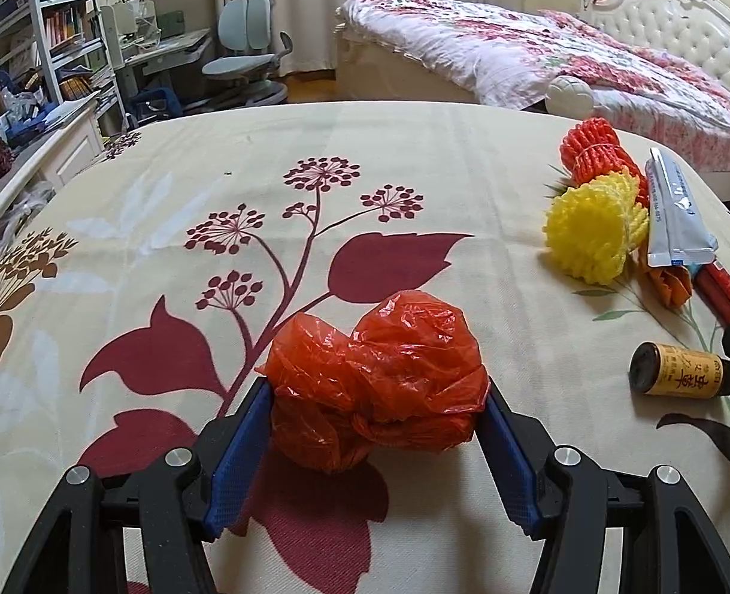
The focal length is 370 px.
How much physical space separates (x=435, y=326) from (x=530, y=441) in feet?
0.14

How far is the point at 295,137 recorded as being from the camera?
30.9cm

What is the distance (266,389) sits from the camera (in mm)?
101

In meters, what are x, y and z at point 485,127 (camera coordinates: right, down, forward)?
(0.117, -0.166, 0.322)

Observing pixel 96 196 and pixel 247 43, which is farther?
pixel 247 43

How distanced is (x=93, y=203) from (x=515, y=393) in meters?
0.36

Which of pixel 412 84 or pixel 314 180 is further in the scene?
pixel 412 84

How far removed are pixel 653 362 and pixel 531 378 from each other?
0.190ft

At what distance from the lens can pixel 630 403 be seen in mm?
131

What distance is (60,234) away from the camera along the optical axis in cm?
23.5

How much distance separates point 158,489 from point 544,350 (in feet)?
0.51

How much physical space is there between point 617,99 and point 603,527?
0.84 m

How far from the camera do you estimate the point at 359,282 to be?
0.19m

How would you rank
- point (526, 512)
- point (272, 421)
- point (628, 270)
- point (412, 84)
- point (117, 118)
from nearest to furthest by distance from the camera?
point (526, 512) → point (272, 421) → point (628, 270) → point (412, 84) → point (117, 118)

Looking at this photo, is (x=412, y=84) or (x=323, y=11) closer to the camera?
(x=412, y=84)

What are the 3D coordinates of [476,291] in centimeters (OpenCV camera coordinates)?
(5.6, -0.3, 17.9)

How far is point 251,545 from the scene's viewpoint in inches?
4.11

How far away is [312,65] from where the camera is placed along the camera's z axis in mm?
2400

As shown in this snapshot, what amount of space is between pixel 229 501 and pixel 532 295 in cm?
16.4

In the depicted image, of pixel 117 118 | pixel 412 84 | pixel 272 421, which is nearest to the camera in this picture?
pixel 272 421

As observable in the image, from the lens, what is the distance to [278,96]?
1999 millimetres

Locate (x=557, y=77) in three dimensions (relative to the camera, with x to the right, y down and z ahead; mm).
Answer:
(357, -410, 531)

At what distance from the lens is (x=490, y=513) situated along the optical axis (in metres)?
0.11
